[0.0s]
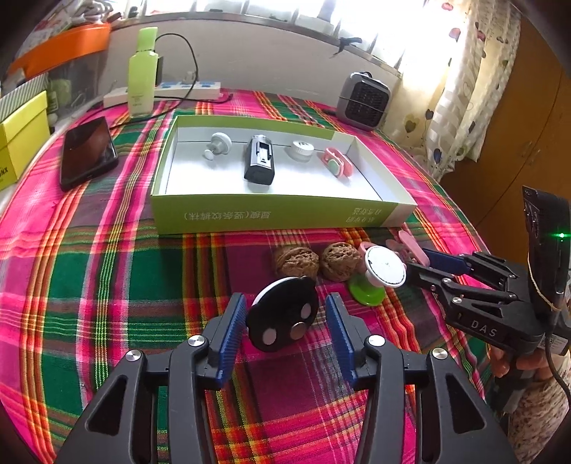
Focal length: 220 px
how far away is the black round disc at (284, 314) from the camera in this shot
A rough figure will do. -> 11cm
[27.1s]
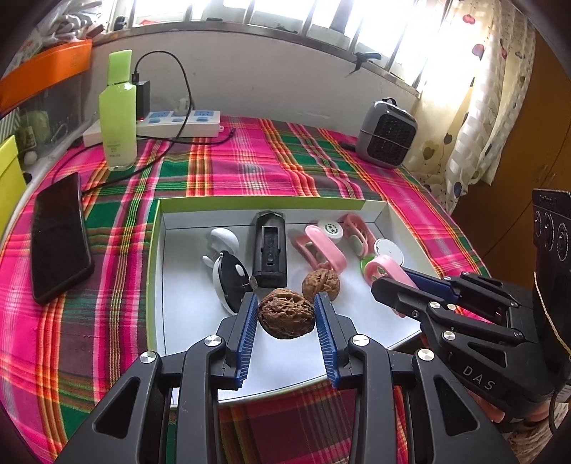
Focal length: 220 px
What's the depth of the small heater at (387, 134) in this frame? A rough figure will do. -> 36cm
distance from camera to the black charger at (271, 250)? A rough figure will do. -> 17cm
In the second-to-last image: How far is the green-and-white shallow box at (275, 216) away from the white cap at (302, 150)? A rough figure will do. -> 12cm
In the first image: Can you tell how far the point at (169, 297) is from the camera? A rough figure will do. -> 12cm
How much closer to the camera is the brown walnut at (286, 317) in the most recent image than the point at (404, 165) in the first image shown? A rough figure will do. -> 28cm
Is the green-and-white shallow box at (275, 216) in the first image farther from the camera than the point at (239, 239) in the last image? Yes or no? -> no
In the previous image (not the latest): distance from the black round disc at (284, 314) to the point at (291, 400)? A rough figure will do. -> 5cm
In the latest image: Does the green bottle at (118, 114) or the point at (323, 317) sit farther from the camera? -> the green bottle at (118, 114)
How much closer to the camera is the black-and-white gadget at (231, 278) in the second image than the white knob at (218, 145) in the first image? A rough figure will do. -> 7cm
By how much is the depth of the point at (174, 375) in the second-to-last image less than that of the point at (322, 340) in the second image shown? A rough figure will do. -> 4cm
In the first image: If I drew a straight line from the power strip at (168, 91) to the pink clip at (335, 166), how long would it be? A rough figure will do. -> 35cm
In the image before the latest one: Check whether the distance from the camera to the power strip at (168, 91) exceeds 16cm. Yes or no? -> yes
